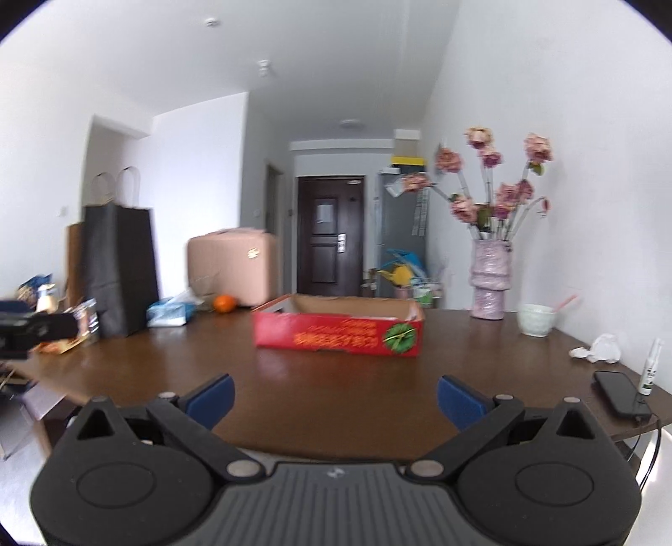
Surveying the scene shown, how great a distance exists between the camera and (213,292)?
0.925 meters

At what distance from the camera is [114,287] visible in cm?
58.2

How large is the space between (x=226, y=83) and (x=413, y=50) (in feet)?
6.185

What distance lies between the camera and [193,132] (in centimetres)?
286.7

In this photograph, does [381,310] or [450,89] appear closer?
[381,310]

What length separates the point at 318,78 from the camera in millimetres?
2532

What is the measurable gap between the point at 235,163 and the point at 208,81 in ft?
3.233

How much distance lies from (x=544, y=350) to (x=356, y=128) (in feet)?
14.027

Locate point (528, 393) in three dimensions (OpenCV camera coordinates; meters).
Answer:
(0.278, 0.132, 0.381)

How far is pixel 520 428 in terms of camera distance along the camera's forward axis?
0.246 ft

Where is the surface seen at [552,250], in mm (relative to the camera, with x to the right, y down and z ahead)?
(652, -162, 779)

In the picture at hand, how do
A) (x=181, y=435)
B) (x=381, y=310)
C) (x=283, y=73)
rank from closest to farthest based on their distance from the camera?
1. (x=181, y=435)
2. (x=381, y=310)
3. (x=283, y=73)

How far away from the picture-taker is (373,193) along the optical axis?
16.015 feet

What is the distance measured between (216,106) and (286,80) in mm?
862

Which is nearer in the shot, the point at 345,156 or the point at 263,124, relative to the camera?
the point at 263,124

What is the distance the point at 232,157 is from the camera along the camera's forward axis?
2886 millimetres

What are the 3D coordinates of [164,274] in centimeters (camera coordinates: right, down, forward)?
(-197.9, -32.9, 318.2)

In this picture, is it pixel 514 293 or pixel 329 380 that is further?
pixel 514 293

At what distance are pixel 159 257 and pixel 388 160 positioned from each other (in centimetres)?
374.8

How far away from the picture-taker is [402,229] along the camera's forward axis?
130.52 inches

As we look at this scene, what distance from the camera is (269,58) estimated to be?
210.9 centimetres

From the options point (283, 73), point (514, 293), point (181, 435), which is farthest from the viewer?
point (283, 73)

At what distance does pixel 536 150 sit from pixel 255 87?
10.249ft
